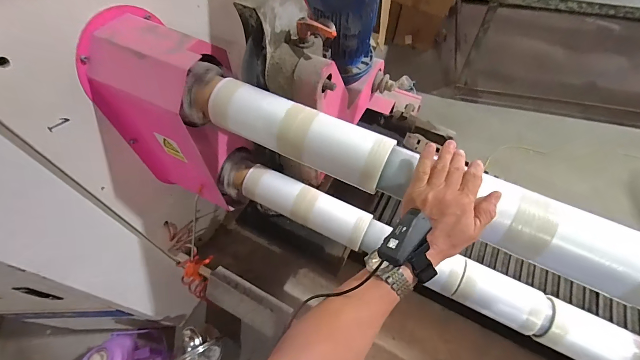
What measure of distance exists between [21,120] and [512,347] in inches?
51.51

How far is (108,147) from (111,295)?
49.2 centimetres

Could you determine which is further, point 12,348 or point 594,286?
point 12,348

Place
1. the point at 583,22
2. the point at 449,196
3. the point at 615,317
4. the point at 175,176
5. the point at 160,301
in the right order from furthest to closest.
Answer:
the point at 583,22 > the point at 160,301 > the point at 175,176 > the point at 615,317 > the point at 449,196

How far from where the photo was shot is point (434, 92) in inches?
75.34

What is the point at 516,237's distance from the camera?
40.2 cm

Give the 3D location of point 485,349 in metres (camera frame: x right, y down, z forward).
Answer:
(0.516, 0.527, 0.937)

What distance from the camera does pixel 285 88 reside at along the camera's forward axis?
0.56 metres

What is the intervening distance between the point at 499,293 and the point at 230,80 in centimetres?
64.3

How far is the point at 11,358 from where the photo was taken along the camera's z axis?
3.777ft

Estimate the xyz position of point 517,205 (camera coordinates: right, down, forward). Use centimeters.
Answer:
(25.7, 3.3, 39.1)

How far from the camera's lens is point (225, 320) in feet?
4.15

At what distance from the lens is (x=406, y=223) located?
14.08 inches

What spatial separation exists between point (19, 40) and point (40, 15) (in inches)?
1.77

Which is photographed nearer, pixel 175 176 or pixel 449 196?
pixel 449 196

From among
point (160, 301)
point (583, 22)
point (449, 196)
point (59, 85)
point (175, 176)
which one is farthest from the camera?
point (583, 22)

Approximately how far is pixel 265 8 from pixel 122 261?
0.82 metres

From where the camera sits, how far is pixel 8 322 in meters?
1.23

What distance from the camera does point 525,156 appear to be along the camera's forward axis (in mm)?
1682

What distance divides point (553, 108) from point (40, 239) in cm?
243.1

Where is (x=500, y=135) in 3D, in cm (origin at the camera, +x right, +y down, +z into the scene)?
(102.9, -25.5, 172.0)

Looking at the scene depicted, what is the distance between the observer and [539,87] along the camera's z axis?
2091 mm
